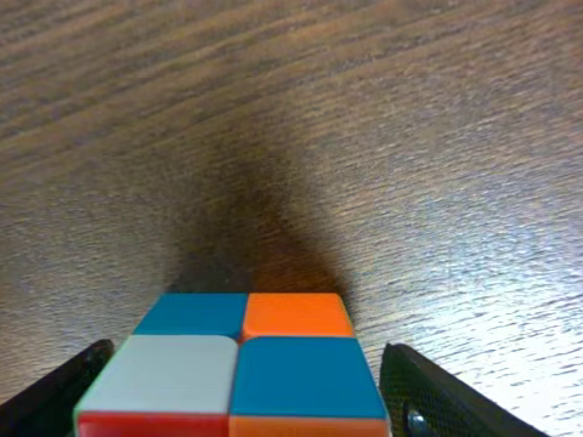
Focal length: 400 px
Query: Point (408,107) closer than point (218,407)? True or false?
Result: false
Query: Along the viewing direction, how far away is point (484,413)? Answer in cm. Leave out the unit.
Result: 6
Query: Guess how far point (320,222) is from the lens. Answer in cm. Leave out the unit.
Result: 11
Query: Can you tell how far point (186,334) is from the camera? Answer in cm. Leave out the unit.
Result: 8
Query: Work out how far point (440,398) is from the camera's viewpoint. Answer in cm. Leave out the unit.
Result: 7
Query: what's the real distance point (186,334) to point (408,107)
Answer in cm. Leave out the unit.
Result: 8
Query: If I drew a straight line from point (218,407) to point (320,222), how long would it be? Answer in cm. Leave out the unit.
Result: 6
